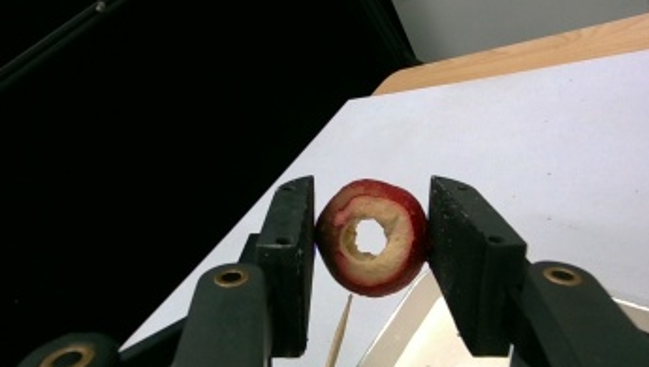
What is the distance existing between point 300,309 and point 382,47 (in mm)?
1378

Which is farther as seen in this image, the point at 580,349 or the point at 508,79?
the point at 508,79

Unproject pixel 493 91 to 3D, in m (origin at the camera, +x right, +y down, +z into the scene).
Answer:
(0.166, -0.090, 0.393)

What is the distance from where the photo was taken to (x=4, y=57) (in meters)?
0.943

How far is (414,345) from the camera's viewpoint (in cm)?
24.1

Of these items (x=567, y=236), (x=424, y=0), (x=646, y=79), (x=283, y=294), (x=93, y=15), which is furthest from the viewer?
(x=424, y=0)

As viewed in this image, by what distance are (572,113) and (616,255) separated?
0.137 metres

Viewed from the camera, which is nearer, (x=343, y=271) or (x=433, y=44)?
(x=343, y=271)

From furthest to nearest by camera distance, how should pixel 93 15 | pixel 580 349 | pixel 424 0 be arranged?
pixel 424 0 > pixel 93 15 > pixel 580 349

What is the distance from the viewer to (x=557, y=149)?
0.940 feet

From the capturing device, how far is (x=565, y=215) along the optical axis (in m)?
0.243

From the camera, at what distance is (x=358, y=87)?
53.38 inches

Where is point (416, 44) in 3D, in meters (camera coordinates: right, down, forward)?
(0.345, -0.519, 1.511)

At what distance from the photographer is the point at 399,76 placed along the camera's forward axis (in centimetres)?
61.3

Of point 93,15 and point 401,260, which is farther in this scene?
point 93,15

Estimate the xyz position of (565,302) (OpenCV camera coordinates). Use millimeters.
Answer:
(36, 18, 60)

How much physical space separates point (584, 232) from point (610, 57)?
0.605ft

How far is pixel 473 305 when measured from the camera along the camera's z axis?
7.4cm

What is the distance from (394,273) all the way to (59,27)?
1162 millimetres

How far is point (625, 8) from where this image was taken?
1083 mm

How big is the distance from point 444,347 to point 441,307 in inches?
1.06

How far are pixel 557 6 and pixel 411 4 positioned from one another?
47.0 cm

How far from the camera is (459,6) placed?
4.383 feet
